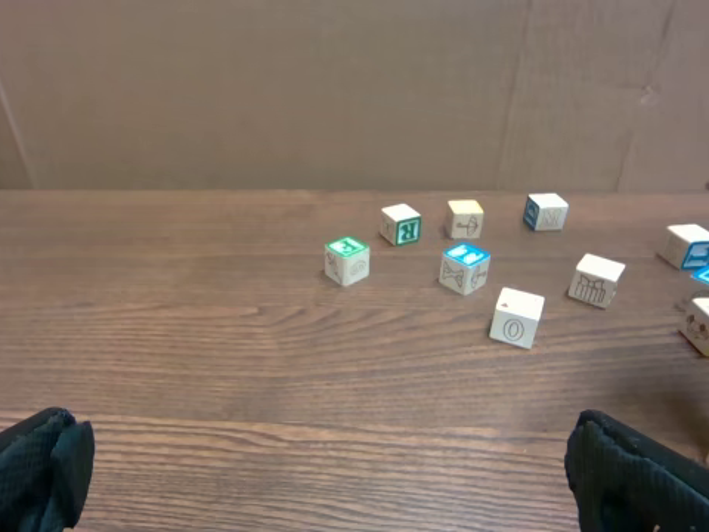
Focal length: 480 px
Q: Exercise: find the lateral displacement from the fingertips to the blue-faced cube at x=466, y=259. In centimetres, please.
A: 12.9 centimeters to the right
Q: Exercise: find the lateral displacement from the fingertips to the pale line-marked cube at x=519, y=309. In centimetres, please.
A: 14.9 centimeters to the right
Q: Determine if the end effector, advanced 40 centimeters along its pointing direction, would still be short of the blue-faced cube at x=466, y=259. Write 1 for yes and 0 for no.
A: 0
